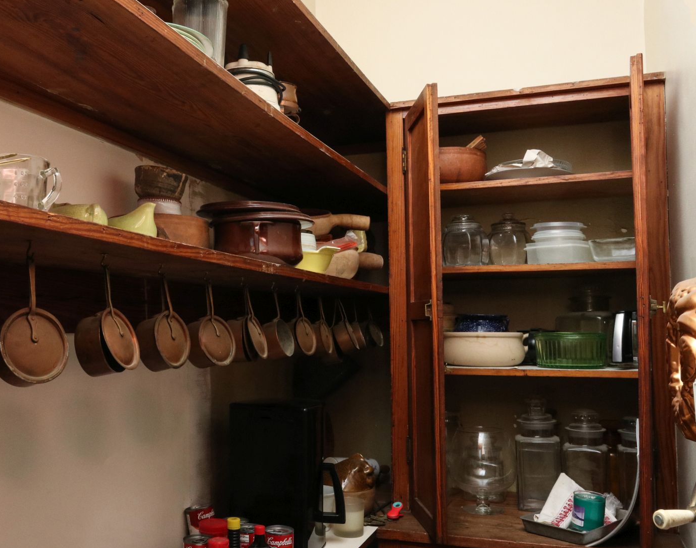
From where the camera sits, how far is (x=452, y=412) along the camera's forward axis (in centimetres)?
228

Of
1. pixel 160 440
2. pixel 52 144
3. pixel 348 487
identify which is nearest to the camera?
pixel 52 144

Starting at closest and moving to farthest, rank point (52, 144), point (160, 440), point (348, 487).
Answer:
1. point (52, 144)
2. point (160, 440)
3. point (348, 487)

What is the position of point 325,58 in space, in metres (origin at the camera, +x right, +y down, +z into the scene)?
(-0.06, -0.60, 1.74)

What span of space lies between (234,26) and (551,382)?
5.23 ft

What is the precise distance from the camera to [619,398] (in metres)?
2.17

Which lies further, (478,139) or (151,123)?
(478,139)

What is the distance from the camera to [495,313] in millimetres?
2327

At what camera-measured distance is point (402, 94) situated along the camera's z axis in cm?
249

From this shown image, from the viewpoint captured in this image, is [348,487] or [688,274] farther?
[348,487]

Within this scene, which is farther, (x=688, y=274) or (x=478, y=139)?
(x=478, y=139)

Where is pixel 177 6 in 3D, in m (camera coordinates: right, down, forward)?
(-0.37, -0.57, 1.35)

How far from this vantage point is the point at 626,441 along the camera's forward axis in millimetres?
1957

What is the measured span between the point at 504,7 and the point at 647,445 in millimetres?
1663

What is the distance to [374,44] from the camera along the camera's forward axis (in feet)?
8.38

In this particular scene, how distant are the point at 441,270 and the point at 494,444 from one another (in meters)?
0.69

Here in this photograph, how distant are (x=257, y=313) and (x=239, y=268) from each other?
0.76 metres

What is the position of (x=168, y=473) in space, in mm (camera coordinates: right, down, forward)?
(-459, 512, 1604)

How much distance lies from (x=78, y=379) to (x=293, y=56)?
1.02 metres

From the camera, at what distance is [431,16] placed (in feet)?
8.14

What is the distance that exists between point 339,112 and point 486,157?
58 cm

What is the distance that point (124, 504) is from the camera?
1.43 metres

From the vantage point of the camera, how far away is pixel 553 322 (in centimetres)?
226
